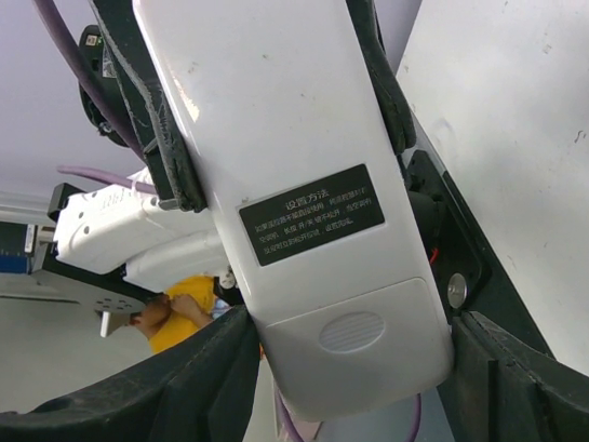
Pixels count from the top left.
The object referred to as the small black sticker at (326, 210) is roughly 3 cm long.
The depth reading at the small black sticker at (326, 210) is 12 cm.
